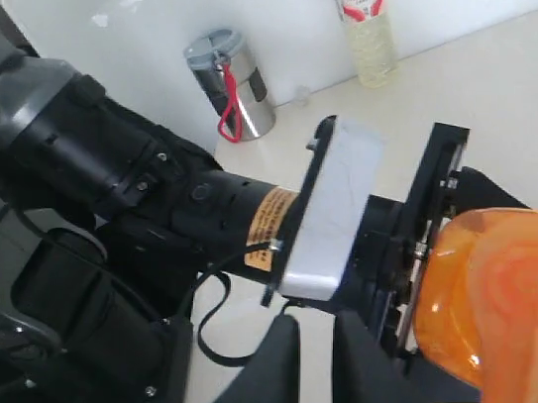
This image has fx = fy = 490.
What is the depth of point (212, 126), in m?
0.78
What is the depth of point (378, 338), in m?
0.23
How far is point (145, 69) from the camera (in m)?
0.71
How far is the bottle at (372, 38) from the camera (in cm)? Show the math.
Physical span ~ 5.7 cm
Edges: (350, 45), (391, 34)
Span in pixels = sqrt((391 - 350)**2 + (45 - 34)**2) = 42 px
Distance from the camera = focal length * physical span / span in pixels = 490 * 5.7 / 42 = 66.5 cm
